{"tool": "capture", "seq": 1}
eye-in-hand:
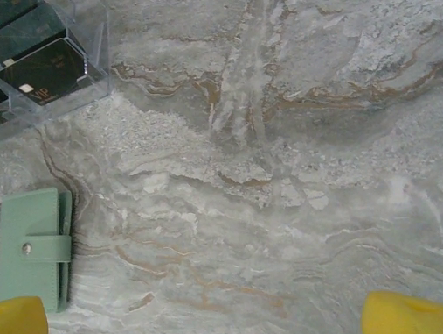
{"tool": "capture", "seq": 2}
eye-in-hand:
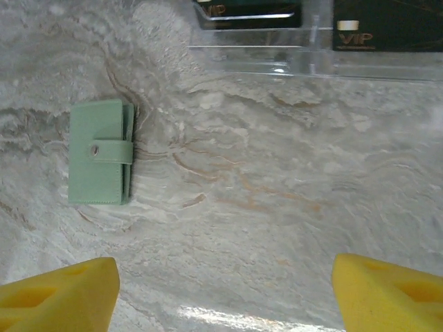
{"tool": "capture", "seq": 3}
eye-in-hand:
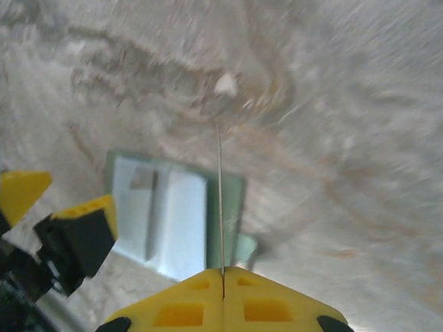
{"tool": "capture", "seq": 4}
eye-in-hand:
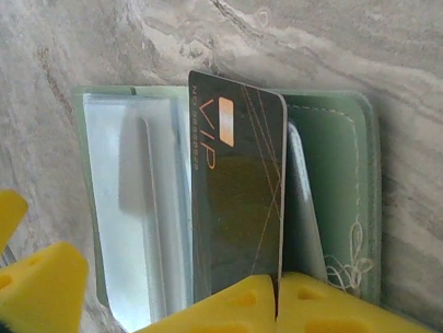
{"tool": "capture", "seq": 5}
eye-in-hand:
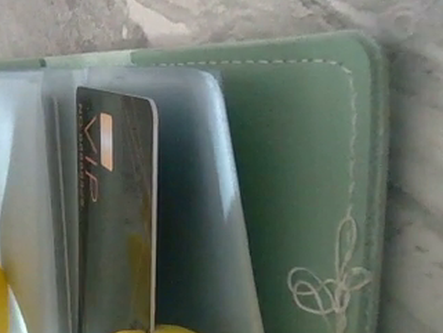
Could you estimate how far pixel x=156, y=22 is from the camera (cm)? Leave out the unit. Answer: 11.3
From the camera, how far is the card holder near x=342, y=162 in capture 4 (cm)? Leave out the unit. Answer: 8.3
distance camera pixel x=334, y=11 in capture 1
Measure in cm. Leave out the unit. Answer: 25.2
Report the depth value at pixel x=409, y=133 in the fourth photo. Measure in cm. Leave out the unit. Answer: 7.2
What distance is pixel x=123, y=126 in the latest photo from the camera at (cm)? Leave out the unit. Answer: 9.5
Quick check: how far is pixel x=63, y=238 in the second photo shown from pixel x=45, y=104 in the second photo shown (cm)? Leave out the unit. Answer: 17.1
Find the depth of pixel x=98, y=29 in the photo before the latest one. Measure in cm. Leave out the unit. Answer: 18.7
